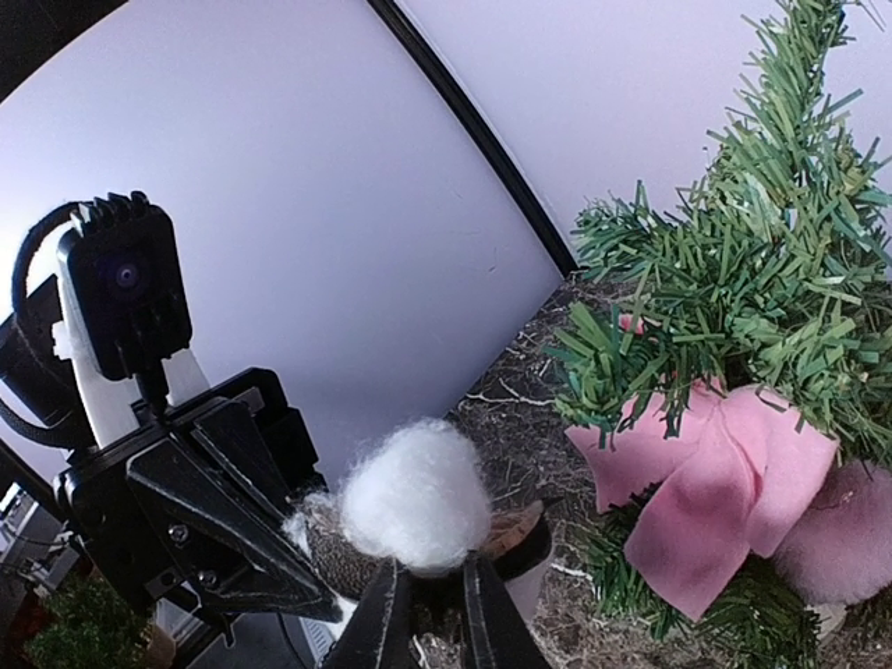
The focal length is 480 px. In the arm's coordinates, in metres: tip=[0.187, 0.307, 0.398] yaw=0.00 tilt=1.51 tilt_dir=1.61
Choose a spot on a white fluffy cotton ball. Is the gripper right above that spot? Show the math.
White fluffy cotton ball: pixel (416, 501)
Spot straight below the gripper: (435, 577)
Gap right in the image ≈ 0.006 m (measured parallel to the ground, though from here the point appears left of the landing spot)
Gap up in the image ≈ 0.009 m
Image right, in the arm's axes = (cos(yaw), sin(yaw)) = (cos(0.00), sin(0.00)) = (1.000, 0.000)
Image up, in the arm's axes = (-sin(yaw), cos(yaw)) = (0.000, 1.000)
Move = gap right * image right + gap up * image up = 0.006 * (1.000, 0.000) + 0.009 * (0.000, 1.000) = (0.006, 0.009) m
New position = tip + move = (0.187, 0.307) + (0.006, 0.009) = (0.193, 0.316) m
Distance to move = sqrt(0.006^2 + 0.009^2) = 0.011 m
Lined up (within 0.02 m)? 0.011 < 0.02, so yes
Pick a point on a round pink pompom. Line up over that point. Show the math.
Round pink pompom: pixel (818, 544)
Spot straight below the gripper: (435, 577)
Gap right in the image ≈ 0.093 m
Gap up in the image ≈ 0.011 m
Image right, in the arm's axes = (cos(yaw), sin(yaw)) = (cos(0.00), sin(0.00)) = (1.000, 0.000)
Image up, in the arm's axes = (-sin(yaw), cos(yaw)) = (0.000, 1.000)
Move = gap right * image right + gap up * image up = 0.093 * (1.000, 0.000) + 0.011 * (0.000, 1.000) = (0.093, 0.011) m
New position = tip + move = (0.187, 0.307) + (0.093, 0.011) = (0.280, 0.318) m
Distance to move = sqrt(0.093^2 + 0.011^2) = 0.094 m
Lined up to begin with (within 0.02 m)? 0.094 >= 0.02, so no
